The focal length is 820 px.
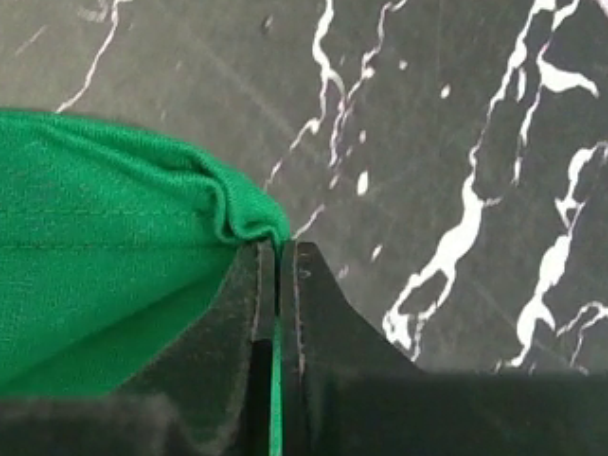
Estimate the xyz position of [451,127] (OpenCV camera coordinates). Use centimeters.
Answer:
(3.3, -2.3, 18.4)

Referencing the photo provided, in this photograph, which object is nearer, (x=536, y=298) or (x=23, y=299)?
(x=23, y=299)

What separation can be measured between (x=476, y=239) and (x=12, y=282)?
0.105 metres

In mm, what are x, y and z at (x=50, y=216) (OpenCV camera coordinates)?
(-42, -2, 135)

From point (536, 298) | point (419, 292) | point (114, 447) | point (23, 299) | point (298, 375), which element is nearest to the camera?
point (114, 447)

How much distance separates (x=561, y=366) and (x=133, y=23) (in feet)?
0.459

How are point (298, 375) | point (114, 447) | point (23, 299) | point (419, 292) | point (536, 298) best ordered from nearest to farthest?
point (114, 447)
point (298, 375)
point (23, 299)
point (419, 292)
point (536, 298)

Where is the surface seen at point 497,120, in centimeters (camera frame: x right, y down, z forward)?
(4.5, -2.5, 19.1)

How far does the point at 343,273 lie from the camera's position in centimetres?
17.2

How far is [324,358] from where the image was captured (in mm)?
91

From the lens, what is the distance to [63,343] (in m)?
0.140

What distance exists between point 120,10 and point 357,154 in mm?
57

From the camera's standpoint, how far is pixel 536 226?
0.203 meters

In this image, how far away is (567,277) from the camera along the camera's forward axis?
212mm

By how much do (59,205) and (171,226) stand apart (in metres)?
0.020

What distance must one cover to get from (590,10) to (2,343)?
159 mm

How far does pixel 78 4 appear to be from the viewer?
0.440 feet

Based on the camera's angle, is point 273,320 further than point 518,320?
No

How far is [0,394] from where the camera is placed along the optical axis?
5.37 inches

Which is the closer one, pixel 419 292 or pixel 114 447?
pixel 114 447

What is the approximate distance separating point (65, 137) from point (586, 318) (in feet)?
0.477

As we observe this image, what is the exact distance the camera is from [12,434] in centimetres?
3.4

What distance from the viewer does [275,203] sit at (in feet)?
0.522
